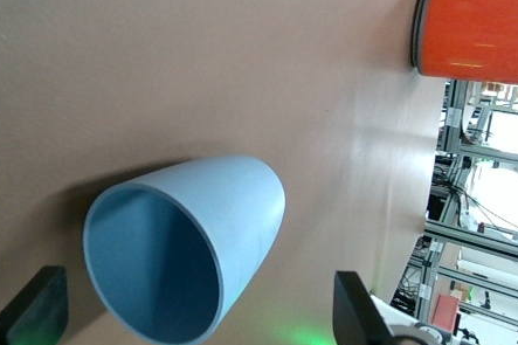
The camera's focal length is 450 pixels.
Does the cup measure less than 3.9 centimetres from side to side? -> Nope
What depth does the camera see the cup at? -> About 18.7 centimetres
